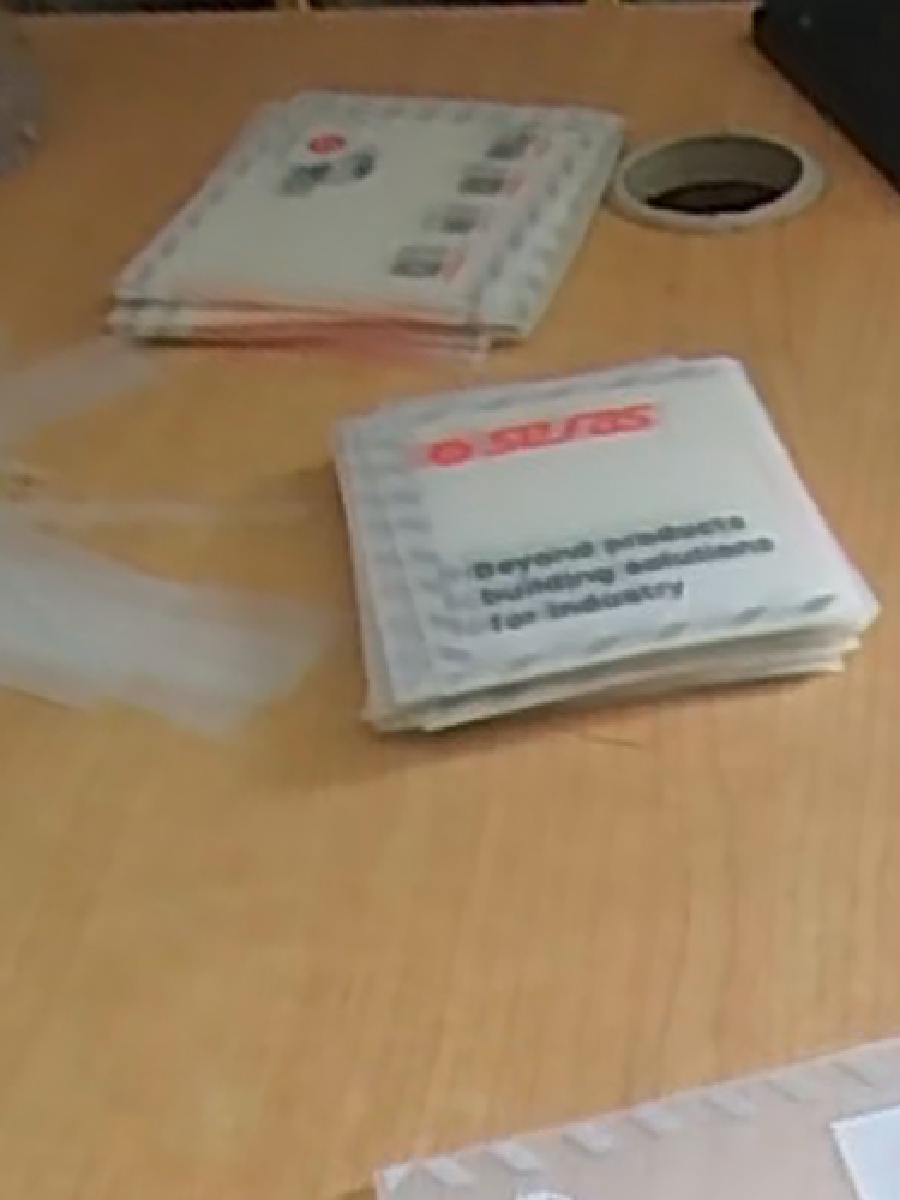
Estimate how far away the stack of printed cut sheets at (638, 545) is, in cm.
42.7
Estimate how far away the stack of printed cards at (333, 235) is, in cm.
54.8
